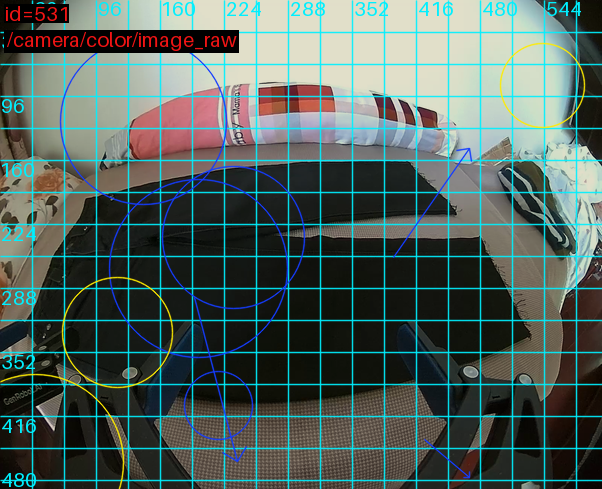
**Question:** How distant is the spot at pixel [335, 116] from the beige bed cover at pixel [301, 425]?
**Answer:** 54.6 cm

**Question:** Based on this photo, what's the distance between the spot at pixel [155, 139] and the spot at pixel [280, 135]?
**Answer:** 34.2 cm

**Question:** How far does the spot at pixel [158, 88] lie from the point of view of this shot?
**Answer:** 43.3 cm

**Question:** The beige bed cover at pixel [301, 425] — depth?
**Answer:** 16.0 cm

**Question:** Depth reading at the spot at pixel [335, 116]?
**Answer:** 44.9 cm

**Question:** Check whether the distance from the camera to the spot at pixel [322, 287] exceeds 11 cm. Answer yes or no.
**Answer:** Yes

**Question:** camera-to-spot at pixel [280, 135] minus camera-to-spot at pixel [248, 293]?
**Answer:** 24.1 cm

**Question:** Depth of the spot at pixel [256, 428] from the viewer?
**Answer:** 15.7 cm

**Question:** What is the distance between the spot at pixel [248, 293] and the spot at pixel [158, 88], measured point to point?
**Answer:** 64.0 cm

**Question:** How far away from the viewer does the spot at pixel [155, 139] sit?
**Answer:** 47.3 cm

